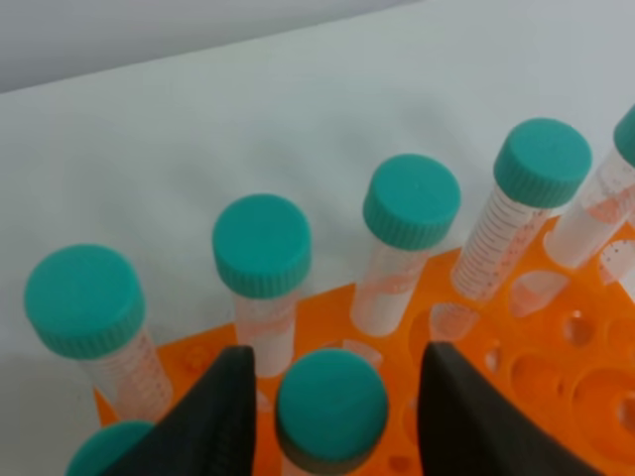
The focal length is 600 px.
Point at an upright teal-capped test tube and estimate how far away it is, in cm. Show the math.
Pixel: (332, 407)
Endpoints: (275, 412), (387, 412)
Size in the image = 387 - 275 = 112 px
Actual size ~ 1.9 cm
Distance = focal length * actual size / size in the image = 600 * 1.9 / 112 = 10.2 cm
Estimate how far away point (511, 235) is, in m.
0.157
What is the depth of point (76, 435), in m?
0.213
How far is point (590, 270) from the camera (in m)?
0.197
